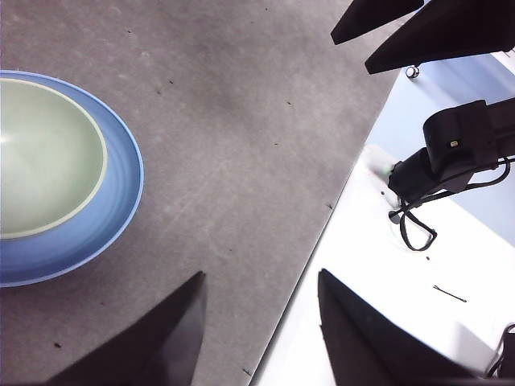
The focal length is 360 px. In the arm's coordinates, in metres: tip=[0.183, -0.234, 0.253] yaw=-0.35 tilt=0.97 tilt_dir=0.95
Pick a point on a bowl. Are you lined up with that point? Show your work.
Bowl: at (44, 158)
Spot straight below the gripper: (164, 368)
Offset right in the picture ≈ -0.126 m
Offset up in the picture ≈ 0.148 m
Picture right, in the arm's axes = (cos(yaw), sin(yaw)) = (cos(-0.35), sin(-0.35)) = (0.939, -0.343)
Picture up, in the arm's axes = (-sin(yaw), cos(yaw)) = (0.343, 0.939)
Move = offset right * picture right + offset up * picture up = -0.126 * (0.939, -0.343) + 0.148 * (0.343, 0.939) = (-0.068, 0.182) m
Target = tip + move = (0.183, -0.234) + (-0.068, 0.182) = (0.115, -0.052) m
Length of the move = sqrt((-0.068)^2 + 0.182^2) = 0.194 m
Lined up (within 0.02 m)? 0.194 >= 0.02, so no
